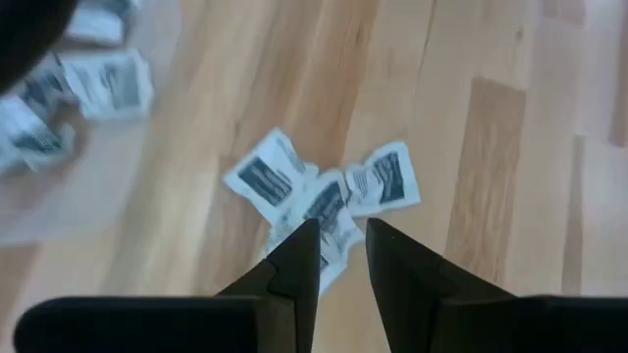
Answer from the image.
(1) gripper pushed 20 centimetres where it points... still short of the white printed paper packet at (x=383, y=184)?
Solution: No.
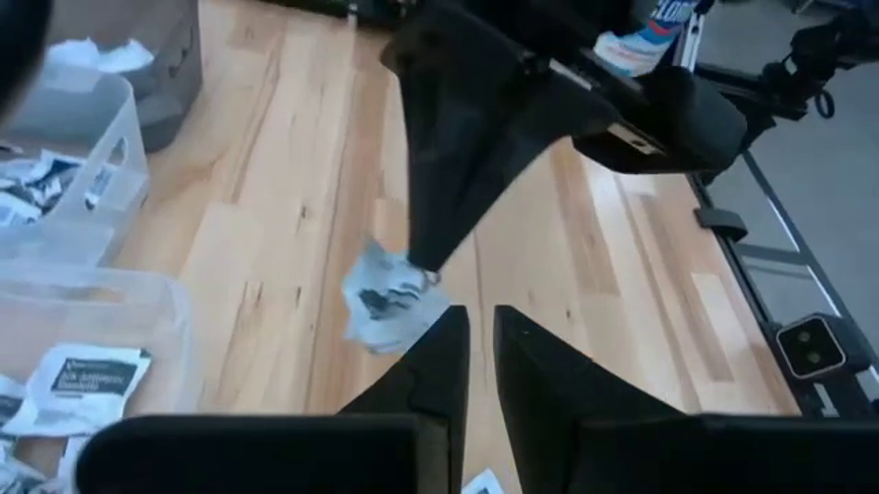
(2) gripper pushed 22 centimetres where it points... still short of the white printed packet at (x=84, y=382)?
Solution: No.
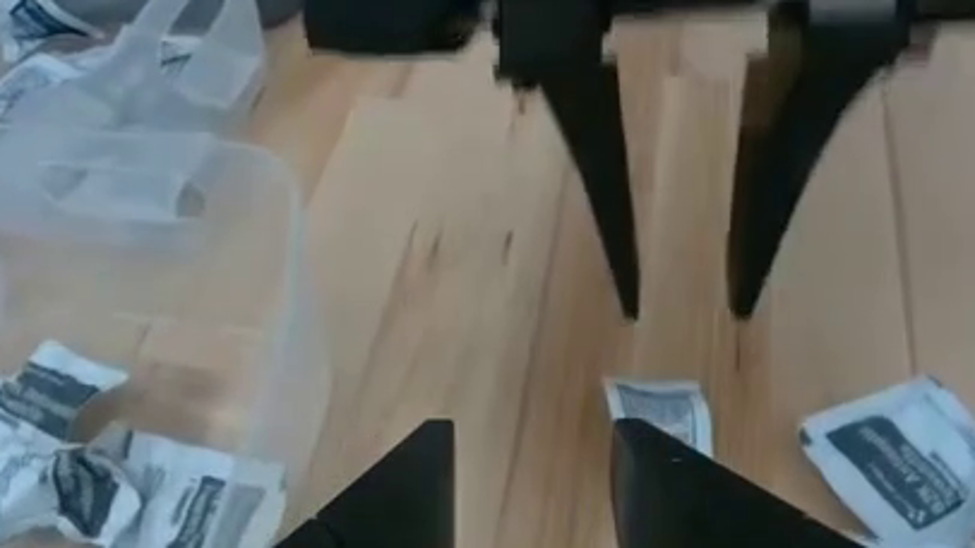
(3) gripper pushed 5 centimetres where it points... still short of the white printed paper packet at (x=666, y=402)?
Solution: Yes.
